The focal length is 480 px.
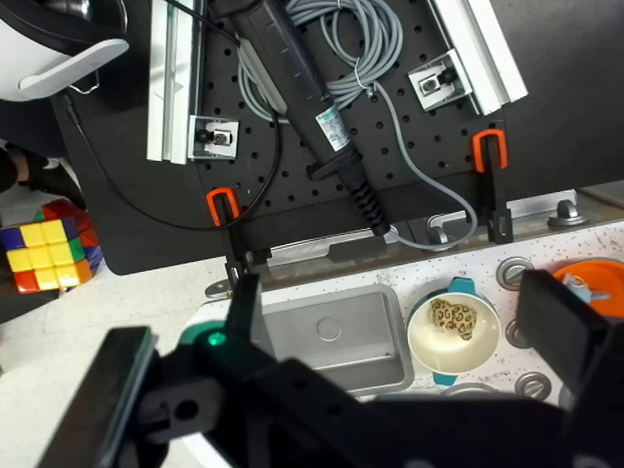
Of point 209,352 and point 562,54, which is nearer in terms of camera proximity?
point 209,352

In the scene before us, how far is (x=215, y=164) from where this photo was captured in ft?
1.720

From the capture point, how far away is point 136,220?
560 mm

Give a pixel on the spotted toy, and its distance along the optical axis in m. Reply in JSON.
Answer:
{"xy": [454, 317], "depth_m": 0.651}

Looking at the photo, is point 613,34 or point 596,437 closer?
point 596,437

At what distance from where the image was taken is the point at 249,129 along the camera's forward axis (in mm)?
512

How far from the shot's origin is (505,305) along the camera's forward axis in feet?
2.292

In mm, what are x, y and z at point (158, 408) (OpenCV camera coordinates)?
(-31, 36, 98)

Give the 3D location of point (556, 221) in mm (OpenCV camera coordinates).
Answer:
(361, -18, 705)

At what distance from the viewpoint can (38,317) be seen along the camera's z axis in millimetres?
1502

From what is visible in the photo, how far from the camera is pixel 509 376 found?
727mm

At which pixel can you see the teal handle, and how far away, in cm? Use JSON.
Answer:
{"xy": [461, 286], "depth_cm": 62.4}

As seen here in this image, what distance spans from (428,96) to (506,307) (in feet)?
1.223

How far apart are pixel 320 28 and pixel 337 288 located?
15.55 inches

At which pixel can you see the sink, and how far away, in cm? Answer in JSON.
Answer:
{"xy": [357, 311], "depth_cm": 81.7}

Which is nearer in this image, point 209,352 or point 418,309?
point 209,352

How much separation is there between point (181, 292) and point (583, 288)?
1077mm

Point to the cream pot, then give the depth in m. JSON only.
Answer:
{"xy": [448, 355], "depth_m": 0.663}

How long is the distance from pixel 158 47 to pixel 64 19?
0.097m

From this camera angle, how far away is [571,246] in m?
0.671

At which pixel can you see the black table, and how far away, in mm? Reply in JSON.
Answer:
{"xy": [598, 97], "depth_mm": 475}

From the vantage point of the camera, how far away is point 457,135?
49.0 cm
